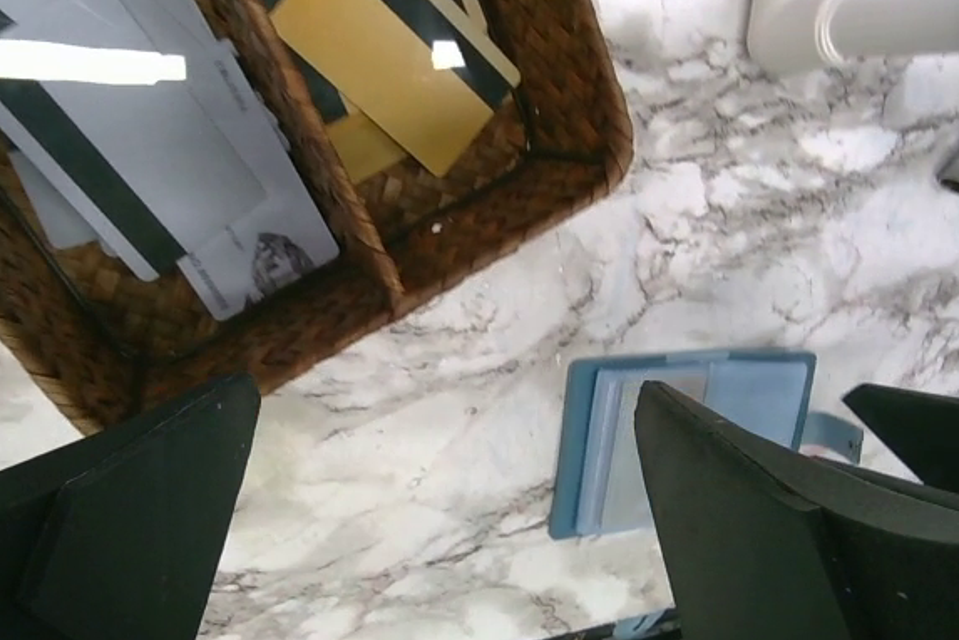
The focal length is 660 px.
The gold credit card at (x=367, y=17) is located 158 mm from the end effector's fingertips.
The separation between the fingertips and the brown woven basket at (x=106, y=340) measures 153 mm.
